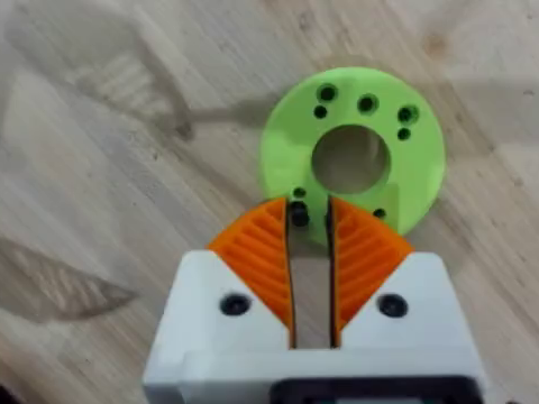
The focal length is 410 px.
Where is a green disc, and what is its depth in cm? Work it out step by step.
Pixel: (325, 104)
Edge pixels: (261, 165), (442, 141)
Apparent span = √((442 - 261)² + (165 - 141)²) = 183 px
True span ≈ 8.5 cm
Distance = focal length · true span / apparent span = 410 · 8.5 / 183 = 19.0 cm
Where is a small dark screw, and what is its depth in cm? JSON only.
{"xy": [392, 303], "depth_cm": 14.5}
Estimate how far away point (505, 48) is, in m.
0.20
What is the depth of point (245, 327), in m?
0.13
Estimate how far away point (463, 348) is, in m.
0.12
